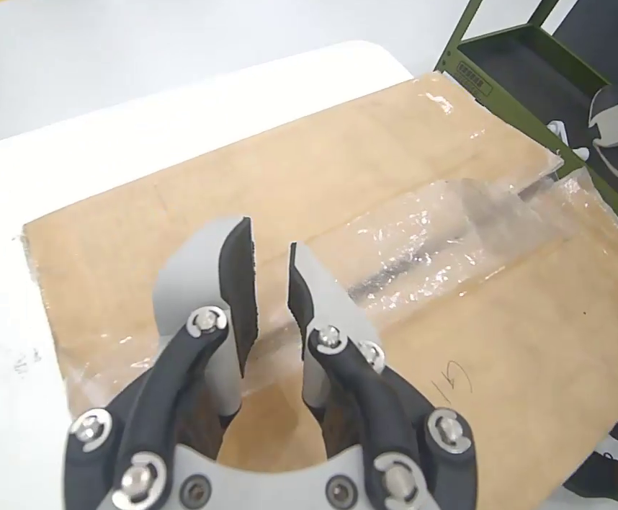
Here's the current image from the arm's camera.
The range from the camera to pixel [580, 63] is ninety-two centimetres.
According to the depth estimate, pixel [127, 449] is six centimetres from the camera.
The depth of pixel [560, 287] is twenty-one centimetres.
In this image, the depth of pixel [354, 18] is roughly one hundred sixty-four centimetres.
